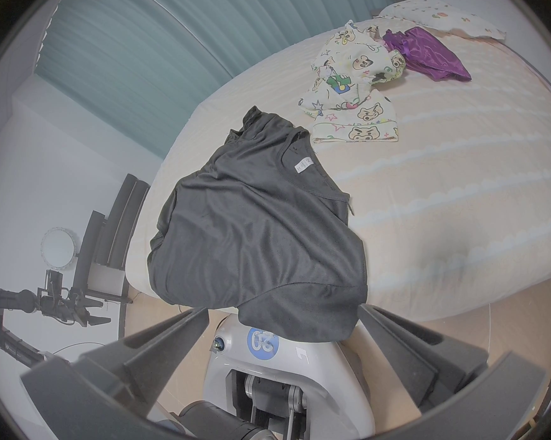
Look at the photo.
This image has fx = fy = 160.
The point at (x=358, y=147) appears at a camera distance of 23 centimeters.
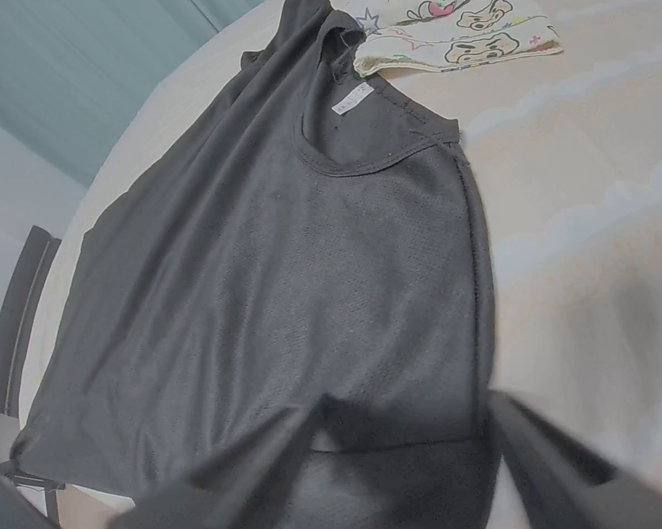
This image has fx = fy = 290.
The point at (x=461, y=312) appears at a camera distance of 10 centimeters.
